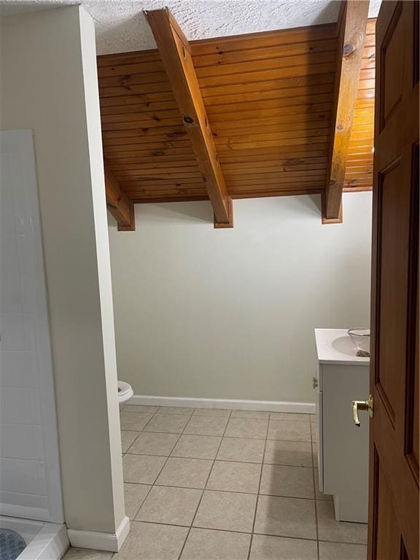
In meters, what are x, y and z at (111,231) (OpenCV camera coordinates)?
(-0.84, -0.41, 3.50)

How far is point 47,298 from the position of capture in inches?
72.8

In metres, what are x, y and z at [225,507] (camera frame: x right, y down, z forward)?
(0.08, 1.23, 2.22)

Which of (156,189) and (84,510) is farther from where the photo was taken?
(156,189)

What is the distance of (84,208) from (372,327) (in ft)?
4.08

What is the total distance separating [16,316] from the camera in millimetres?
1883

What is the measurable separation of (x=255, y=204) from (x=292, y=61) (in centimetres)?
130

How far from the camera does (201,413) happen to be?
11.2 feet

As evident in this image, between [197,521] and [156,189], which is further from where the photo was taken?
[156,189]

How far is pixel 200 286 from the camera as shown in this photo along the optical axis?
340 centimetres

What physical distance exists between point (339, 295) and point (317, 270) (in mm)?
255

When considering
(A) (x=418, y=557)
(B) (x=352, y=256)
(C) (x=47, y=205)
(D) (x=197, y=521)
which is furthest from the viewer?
(B) (x=352, y=256)

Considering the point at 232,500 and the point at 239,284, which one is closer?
the point at 232,500

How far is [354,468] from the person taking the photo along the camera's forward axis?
80.0 inches

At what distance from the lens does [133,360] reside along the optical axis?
3.62 metres

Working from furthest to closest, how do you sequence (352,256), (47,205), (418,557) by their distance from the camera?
(352,256) → (47,205) → (418,557)

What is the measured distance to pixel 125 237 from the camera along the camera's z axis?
349 cm

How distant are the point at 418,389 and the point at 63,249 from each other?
1508 mm

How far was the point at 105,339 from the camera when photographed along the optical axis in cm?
186

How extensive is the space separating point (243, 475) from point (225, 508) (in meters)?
0.33

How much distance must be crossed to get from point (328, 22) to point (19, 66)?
4.42ft

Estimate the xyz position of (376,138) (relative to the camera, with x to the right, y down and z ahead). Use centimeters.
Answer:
(48, -40, 117)

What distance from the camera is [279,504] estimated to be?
7.32 feet
